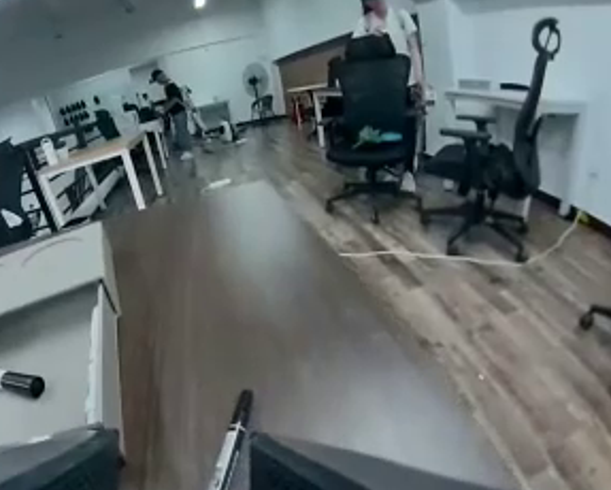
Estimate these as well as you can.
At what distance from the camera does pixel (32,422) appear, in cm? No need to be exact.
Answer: around 14 centimetres
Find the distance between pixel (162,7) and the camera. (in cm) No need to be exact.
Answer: around 433 centimetres
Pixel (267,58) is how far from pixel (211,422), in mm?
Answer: around 6129 millimetres
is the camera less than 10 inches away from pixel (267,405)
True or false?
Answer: true
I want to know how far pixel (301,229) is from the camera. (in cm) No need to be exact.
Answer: around 40 centimetres
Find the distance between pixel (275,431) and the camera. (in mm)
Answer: around 164 millimetres
